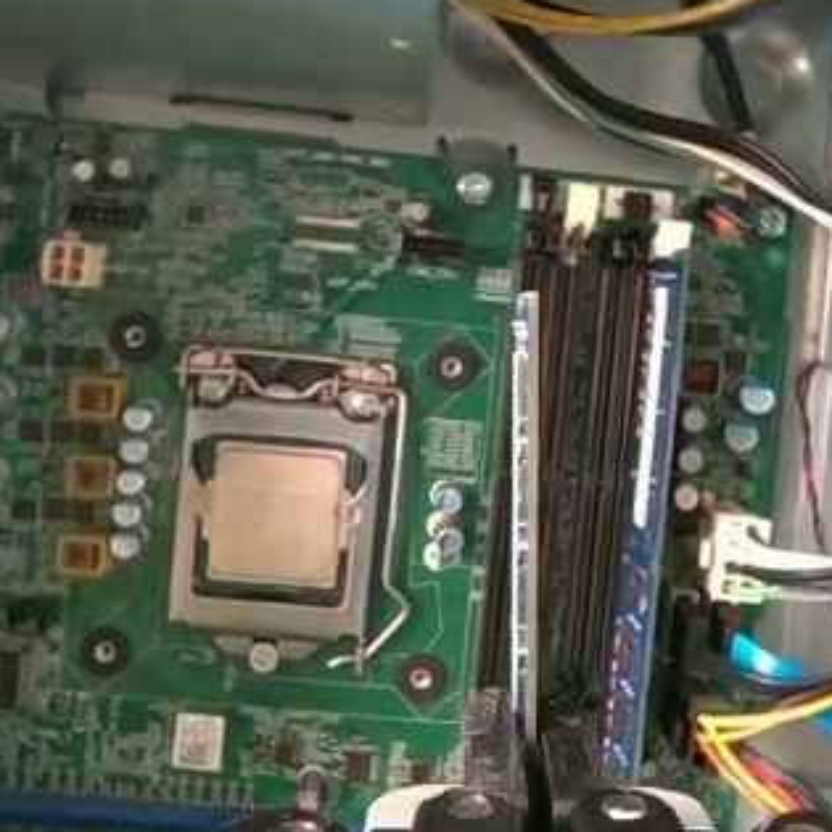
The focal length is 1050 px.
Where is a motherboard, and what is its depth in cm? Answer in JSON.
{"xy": [143, 397], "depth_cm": 24.7}
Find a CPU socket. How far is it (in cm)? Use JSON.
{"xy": [291, 437], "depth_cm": 24.5}
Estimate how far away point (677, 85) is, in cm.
26.8
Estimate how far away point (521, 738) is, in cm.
13.4
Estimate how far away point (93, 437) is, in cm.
24.6
